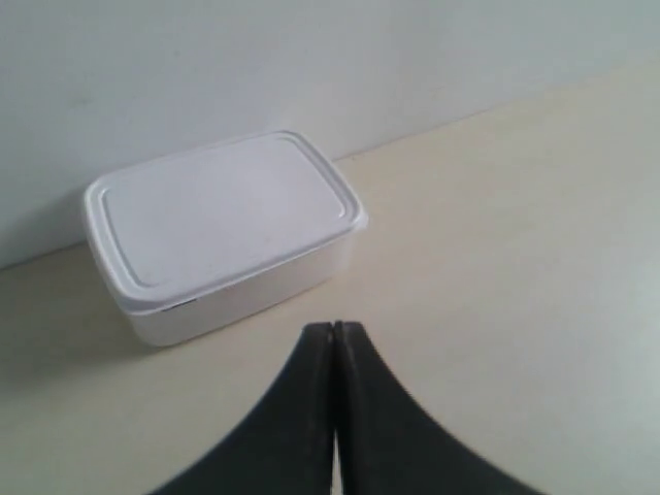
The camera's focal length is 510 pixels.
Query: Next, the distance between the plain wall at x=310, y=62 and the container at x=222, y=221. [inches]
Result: Approximately 5.9 in.
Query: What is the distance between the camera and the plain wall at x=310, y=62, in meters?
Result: 0.411 m.
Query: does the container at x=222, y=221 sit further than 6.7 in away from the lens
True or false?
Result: true
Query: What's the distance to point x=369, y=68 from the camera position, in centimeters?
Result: Maybe 45.2 cm.
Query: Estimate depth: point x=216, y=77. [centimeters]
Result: Roughly 37.3 cm.
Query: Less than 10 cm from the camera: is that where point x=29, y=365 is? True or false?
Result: false
